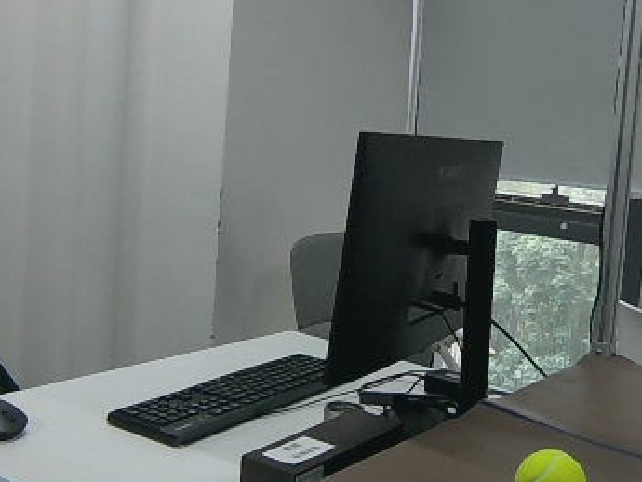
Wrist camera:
| monitor (x, y) | (410,242) |
| pixel (350,345) distance from viewpoint | 105.4 cm |
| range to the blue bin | No blue bin in view |
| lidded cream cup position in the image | No lidded cream cup visible |
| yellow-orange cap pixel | Not in view |
